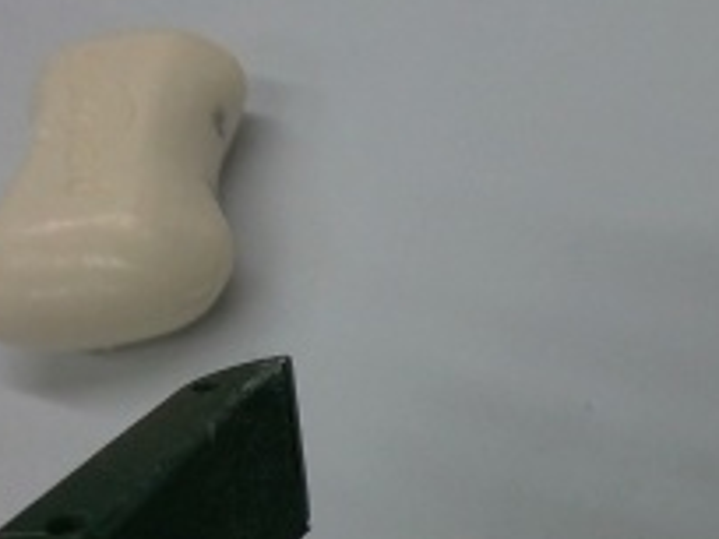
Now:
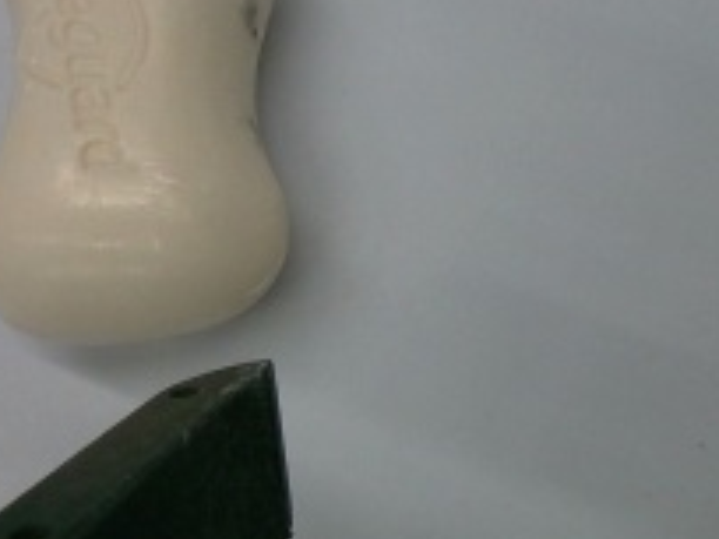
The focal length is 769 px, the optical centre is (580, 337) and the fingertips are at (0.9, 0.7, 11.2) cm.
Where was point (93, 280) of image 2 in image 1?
[63, 280]
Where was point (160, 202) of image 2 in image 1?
[126, 219]
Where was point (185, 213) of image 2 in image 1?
[146, 228]
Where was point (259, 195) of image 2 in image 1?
[210, 224]
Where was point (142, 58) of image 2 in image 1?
[127, 129]
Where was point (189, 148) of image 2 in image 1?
[156, 185]
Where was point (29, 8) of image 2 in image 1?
[46, 105]
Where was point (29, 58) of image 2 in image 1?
[39, 132]
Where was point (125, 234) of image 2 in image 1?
[94, 243]
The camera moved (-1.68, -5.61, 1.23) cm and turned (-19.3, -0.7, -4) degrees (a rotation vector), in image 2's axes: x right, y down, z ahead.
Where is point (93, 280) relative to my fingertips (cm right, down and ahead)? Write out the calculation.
In image 1: (63, 280)
Lens distortion: small
With the camera's turn undone = (63, 280) rotated by (19.3, 0.7, 4) degrees = (43, -37)
Disparity in y = -37 - 280 = -317 px
Pixels from centre = -37 - 337 = -374 px
Depth = (focal length * move down - pixels from centre * move ahead) / disparity = (769 * (-5.61) - (-374) * 1.23) / (-317) = (-4314.09 - (-460.02)) / (-317) = -3854.07 / (-317) = 12.2 cm
Right of the camera = (x - centre x) * depth / focal length = (93 - 580) * 12.2 / 769 = -7.7 cm
Down from the camera = (y - centre y) * depth / focal length = (280 - 337) * 12.2 / 769 = -0.9 cm
Offset = (right, down, depth) - fingertips = (-7.7, -0.9, 12.2) - (0.9, 0.7, 11.2) = (-8.6, -1.6, 1.0) cm
Would the fingertips close on that exact spot? no
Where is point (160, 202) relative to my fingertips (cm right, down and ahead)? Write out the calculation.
In image 1: (126, 219)
Lens distortion: small
With the camera's turn undone = (126, 219) rotated by (19.3, 0.7, 4) degrees = (102, -107)
Disparity in y = -107 - 202 = -309 px
Pixels from centre = -107 - 337 = -444 px
Depth = (focal length * move down - pixels from centre * move ahead) / disparity = (769 * (-5.61) - (-444) * 1.23) / (-309) = (-4314.09 - (-546.12)) / (-309) = -3767.97 / (-309) = 12.2 cm
Right of the camera = (x - centre x) * depth / focal length = (160 - 580) * 12.2 / 769 = -6.7 cm
Down from the camera = (y - centre y) * depth / focal length = (202 - 337) * 12.2 / 769 = -2.1 cm
Offset = (right, down, depth) - fingertips = (-6.7, -2.1, 12.2) - (0.9, 0.7, 11.2) = (-7.6, -2.8, 1.0) cm
Would the fingertips close on that exact spot? no
